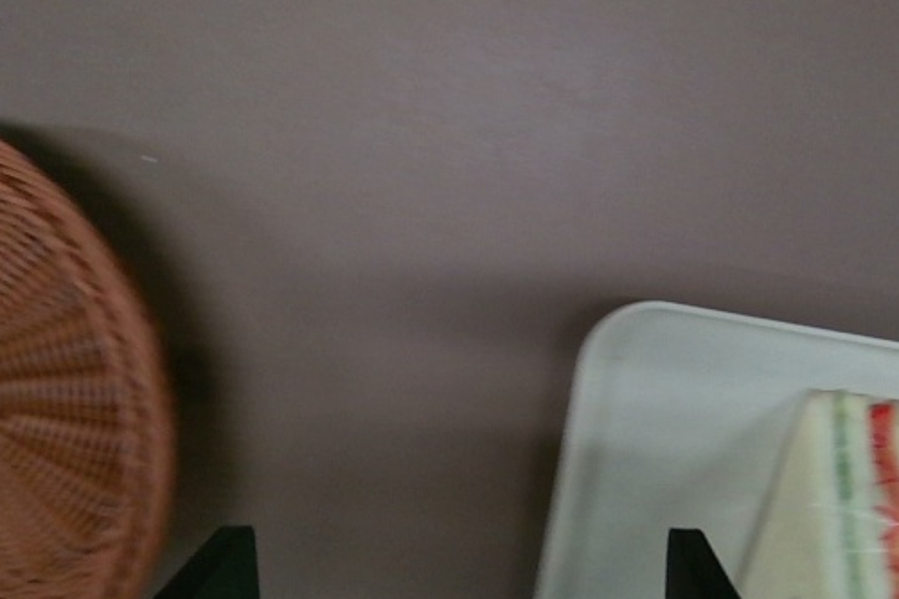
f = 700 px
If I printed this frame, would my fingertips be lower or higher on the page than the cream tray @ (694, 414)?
In the frame, the fingertips appear lower than the cream tray @ (694, 414).

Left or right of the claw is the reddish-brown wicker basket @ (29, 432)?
Horizontally, the reddish-brown wicker basket @ (29, 432) is offset from the gripper to the left.

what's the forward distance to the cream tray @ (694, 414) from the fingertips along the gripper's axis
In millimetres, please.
For the fingertips to be even with the cream tray @ (694, 414), the arm must advance 166 mm.

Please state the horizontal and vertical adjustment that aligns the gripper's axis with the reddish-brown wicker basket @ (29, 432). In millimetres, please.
The in-plane displacement from the gripper axis to the reddish-brown wicker basket @ (29, 432) amounts to 229 mm left and 36 mm down.

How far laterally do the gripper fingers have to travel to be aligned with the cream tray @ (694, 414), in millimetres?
Relative to the jaws, the side-to-side position of the cream tray @ (694, 414) is 97 mm right.

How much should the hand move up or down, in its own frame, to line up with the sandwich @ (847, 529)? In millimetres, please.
In the tool frame, the vertical correction needed to align with the sandwich @ (847, 529) is 61 mm down.

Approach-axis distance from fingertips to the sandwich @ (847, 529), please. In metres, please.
In the pointing direction, the distance still to close between the jaws and the sandwich @ (847, 529) is 0.122 m.

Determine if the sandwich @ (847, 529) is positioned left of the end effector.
No.

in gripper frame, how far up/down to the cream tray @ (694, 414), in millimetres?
For the arm to point straight at the cream tray @ (694, 414), its up/down shift in the end effector's frame is 24 mm down.

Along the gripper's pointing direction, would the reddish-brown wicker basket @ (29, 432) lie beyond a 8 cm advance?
Yes.

